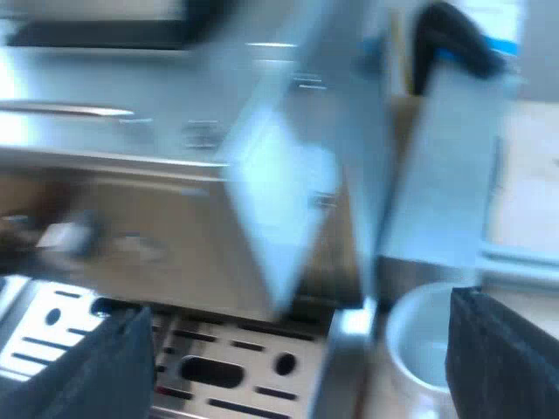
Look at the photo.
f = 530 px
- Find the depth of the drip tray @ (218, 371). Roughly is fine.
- About 416 millimeters from the camera.
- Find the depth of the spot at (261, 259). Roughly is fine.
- About 219 millimeters from the camera.
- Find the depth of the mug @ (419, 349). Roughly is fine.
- About 392 millimeters from the camera.
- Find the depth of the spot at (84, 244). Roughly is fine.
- About 241 millimeters from the camera.
